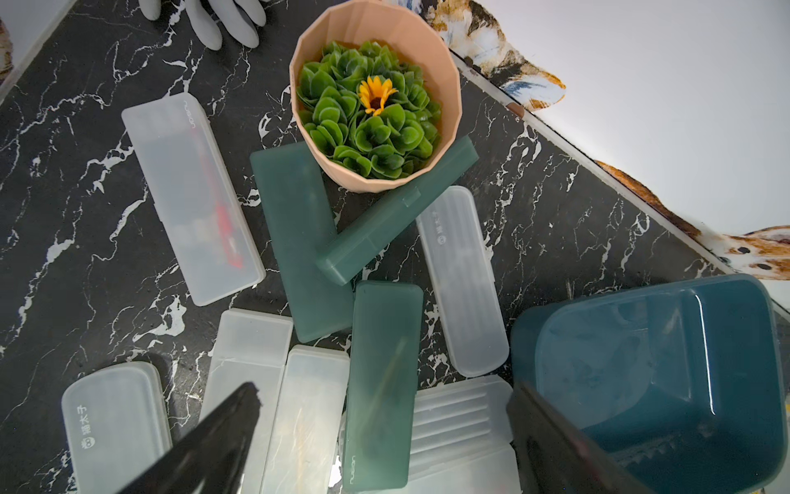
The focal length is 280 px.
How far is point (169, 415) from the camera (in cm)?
28.8
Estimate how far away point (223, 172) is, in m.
0.29
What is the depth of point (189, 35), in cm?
30.3
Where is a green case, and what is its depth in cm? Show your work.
Position in the image: (388, 307)
Opposite edges: (348, 385), (416, 390)
Apparent size = √((416 − 348)² + (390 − 385)²) = 68 px
Physical size ≈ 6.7 cm
Distance = focal length × physical size ÷ apparent size = 280 × 6.7 ÷ 68 = 27.6 cm
